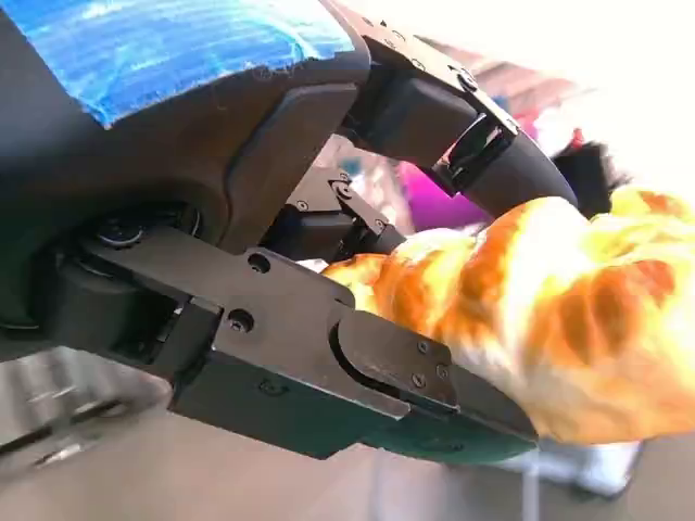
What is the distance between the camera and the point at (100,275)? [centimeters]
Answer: The camera is 5.9 cm from the point at (100,275).
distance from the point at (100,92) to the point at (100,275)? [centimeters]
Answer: About 2.4 cm, straight-line.
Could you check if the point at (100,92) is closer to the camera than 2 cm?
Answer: No
